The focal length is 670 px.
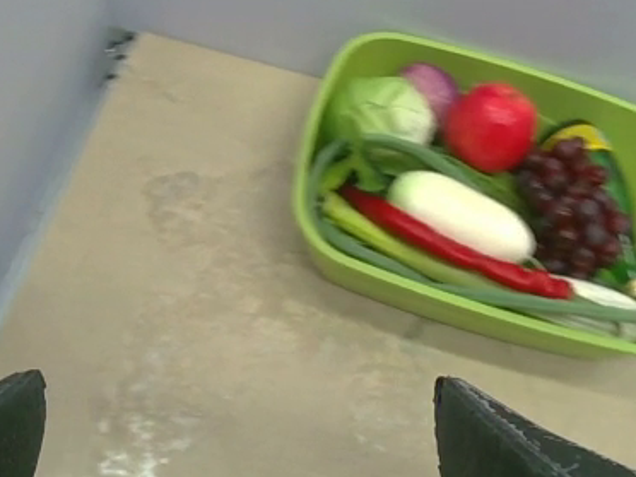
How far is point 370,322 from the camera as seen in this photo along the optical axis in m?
0.596

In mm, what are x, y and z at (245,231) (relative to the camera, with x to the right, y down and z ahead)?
(-68, -6, 619)

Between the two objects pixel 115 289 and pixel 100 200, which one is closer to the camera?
pixel 115 289

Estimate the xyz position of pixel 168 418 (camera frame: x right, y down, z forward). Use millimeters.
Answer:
(-120, 144, 519)

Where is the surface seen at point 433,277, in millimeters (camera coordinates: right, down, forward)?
(98, 35, 581)

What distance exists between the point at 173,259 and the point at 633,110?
0.468m

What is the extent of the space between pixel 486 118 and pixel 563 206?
100 millimetres

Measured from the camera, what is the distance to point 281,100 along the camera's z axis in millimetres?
707

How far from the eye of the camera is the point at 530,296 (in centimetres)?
52.8

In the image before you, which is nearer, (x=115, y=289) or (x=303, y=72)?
(x=115, y=289)

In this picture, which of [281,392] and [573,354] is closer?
[281,392]

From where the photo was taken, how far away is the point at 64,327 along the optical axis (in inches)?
21.26

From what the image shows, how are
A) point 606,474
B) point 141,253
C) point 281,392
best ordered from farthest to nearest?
point 141,253 > point 281,392 > point 606,474

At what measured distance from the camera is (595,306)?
535 mm

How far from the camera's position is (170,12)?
0.699 m

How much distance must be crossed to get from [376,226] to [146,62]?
0.314 metres

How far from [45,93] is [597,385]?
22.33 inches

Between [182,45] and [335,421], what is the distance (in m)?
0.431

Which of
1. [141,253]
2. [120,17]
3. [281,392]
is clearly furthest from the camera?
[120,17]

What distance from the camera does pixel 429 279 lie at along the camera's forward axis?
1.913 ft

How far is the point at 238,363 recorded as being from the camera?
0.554 m

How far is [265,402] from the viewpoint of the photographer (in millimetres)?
542

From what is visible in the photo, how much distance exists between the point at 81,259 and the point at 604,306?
437mm
